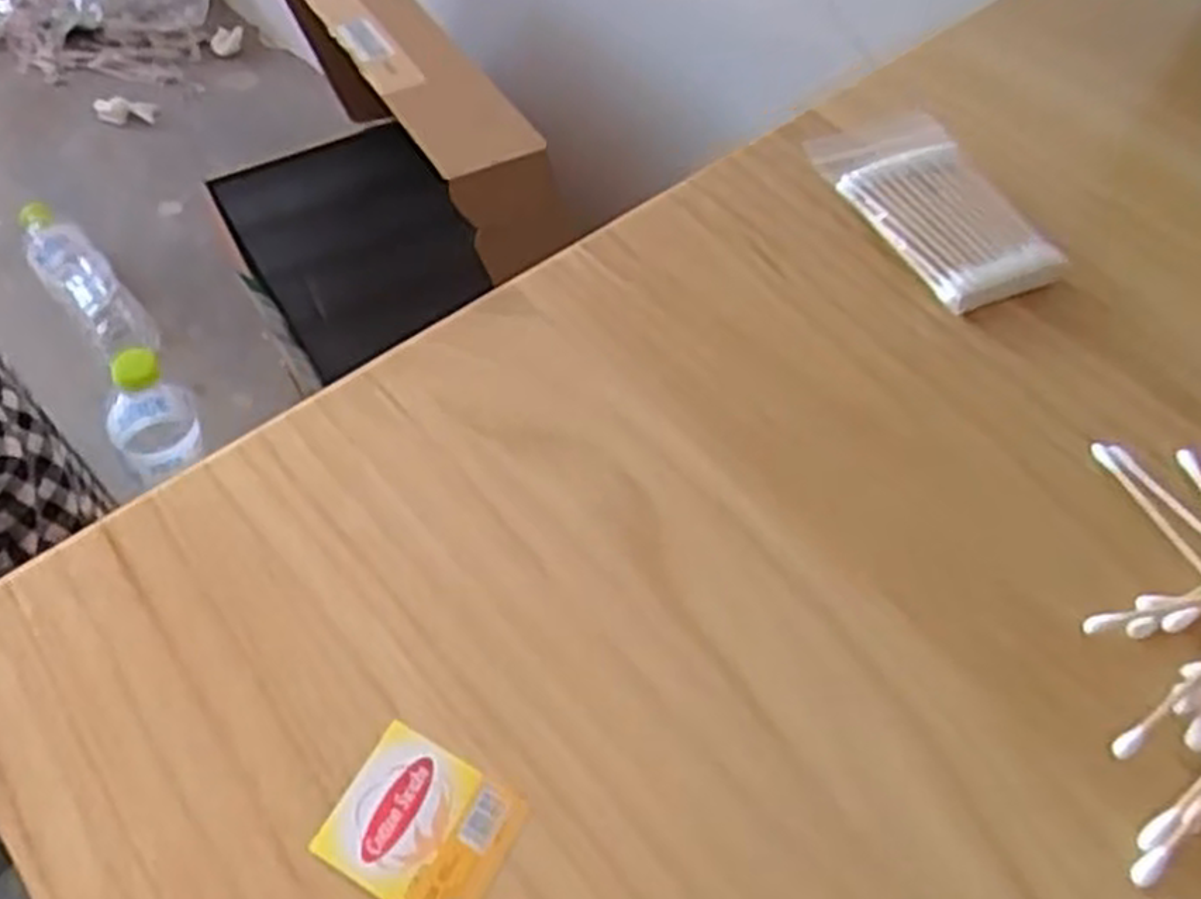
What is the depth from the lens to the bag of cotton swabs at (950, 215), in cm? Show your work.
Opposite edges: (806, 146), (1063, 270)
True size parallel to the image plane ~ 11.2 cm
Size in the image = sqrt((1063 - 806)**2 + (270 - 146)**2) = 285 px
Focal length ~ 1070 px
Depth = focal length * true size / size in the image = 1070 * 11.2 / 285 = 42.0 cm
